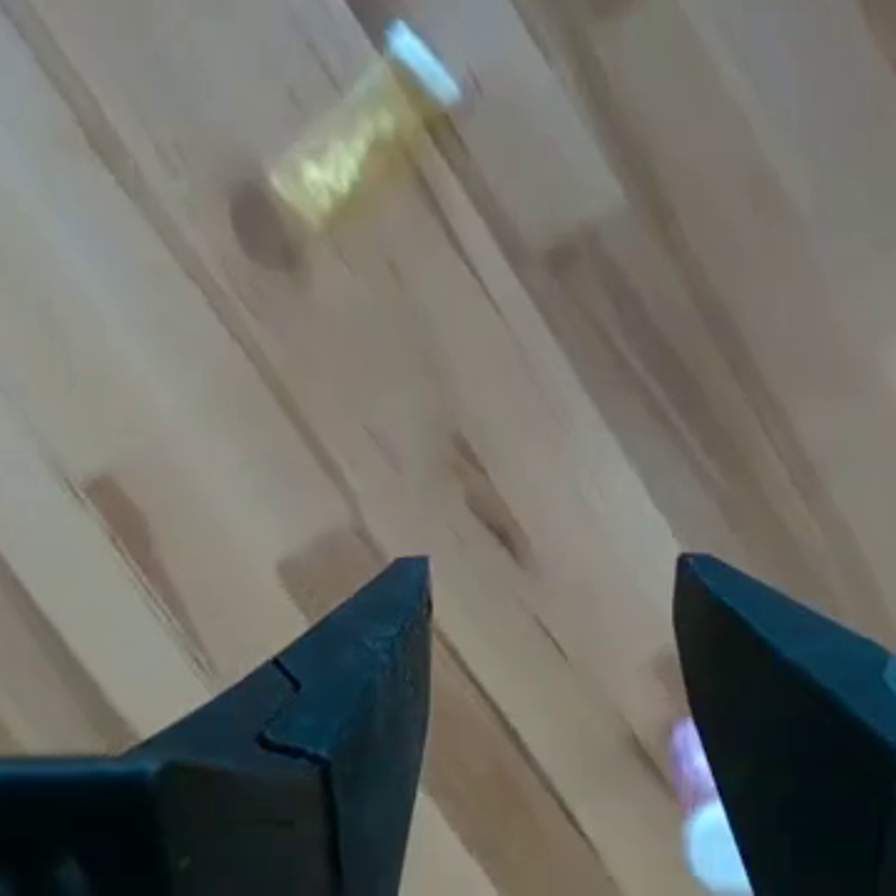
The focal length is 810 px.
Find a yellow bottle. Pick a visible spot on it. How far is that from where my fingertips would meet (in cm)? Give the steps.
Where the fingertips would meet: pixel (566, 586), depth ≈ 10.9 cm
Yellow bottle: pixel (349, 138), depth ≈ 26.1 cm
Ahead = object depth - fingertip depth = 26.1 - 10.9 = 15.2 cm
Right of the fingertips ≈ -5.6 cm
Down from the fingertips ≈ -12.0 cm
Distance = √(ahead² + right² + down²) = √(15.2² + (-5.6)² + (-12.0)²) = 20.2 cm
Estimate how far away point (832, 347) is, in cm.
26.5
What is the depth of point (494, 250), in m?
0.267
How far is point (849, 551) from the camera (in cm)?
27.8
